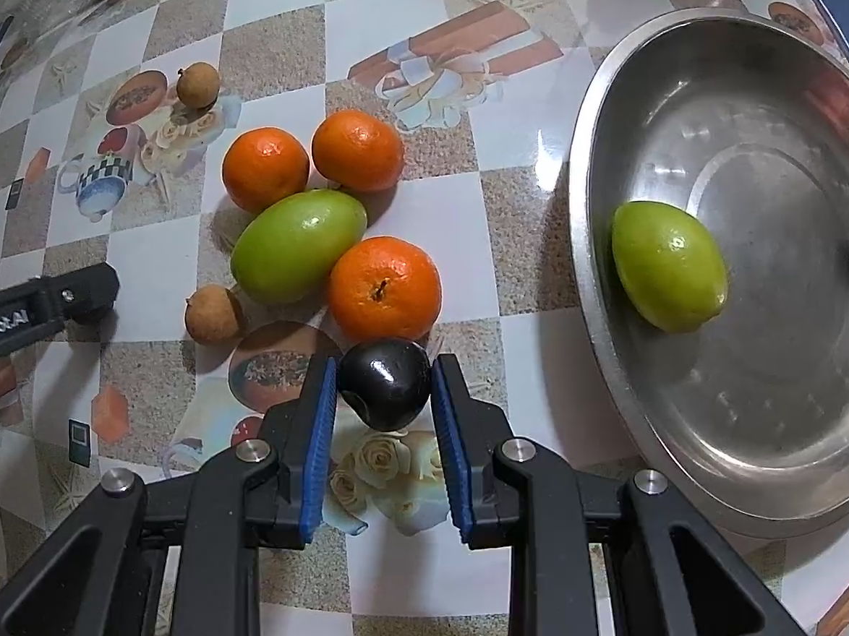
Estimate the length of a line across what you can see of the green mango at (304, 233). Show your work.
Physical size: about 5.3 cm
Edge pixels: (246, 293), (345, 193)
Apparent size = sqrt((345 - 246)^2 + (293 - 193)^2) = 141 px
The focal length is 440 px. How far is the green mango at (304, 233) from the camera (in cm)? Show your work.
Depth = focal length * physical size / apparent size = 440 * 5.3 / 141 = 16.5 cm
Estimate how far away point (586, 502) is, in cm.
6.8
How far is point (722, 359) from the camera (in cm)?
13.7
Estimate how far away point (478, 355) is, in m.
0.162
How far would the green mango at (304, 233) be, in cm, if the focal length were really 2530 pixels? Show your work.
Depth = focal length * physical size / apparent size = 2530 * 5.3 / 141 = 95.1 cm
